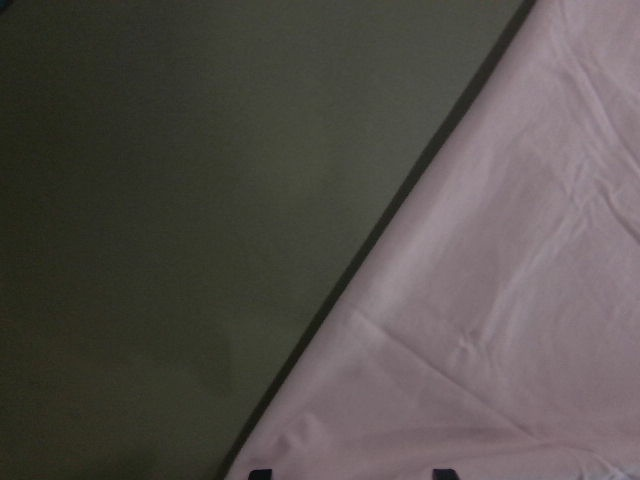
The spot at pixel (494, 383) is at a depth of 19 centimetres.
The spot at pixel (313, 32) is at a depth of 18 centimetres.
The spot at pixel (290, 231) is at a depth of 18 centimetres.
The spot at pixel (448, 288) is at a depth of 19 centimetres.
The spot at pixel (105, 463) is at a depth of 17 centimetres.
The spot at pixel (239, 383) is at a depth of 17 centimetres.
